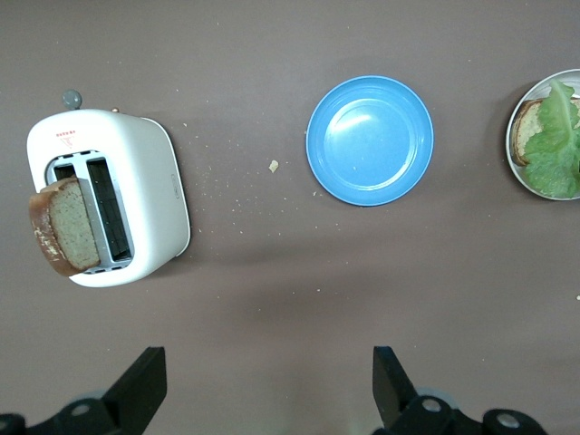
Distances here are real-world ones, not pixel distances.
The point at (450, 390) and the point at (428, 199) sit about 35.9 cm from each other.
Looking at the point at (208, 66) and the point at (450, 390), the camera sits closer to the point at (208, 66).
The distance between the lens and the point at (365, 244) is 60.0 cm.
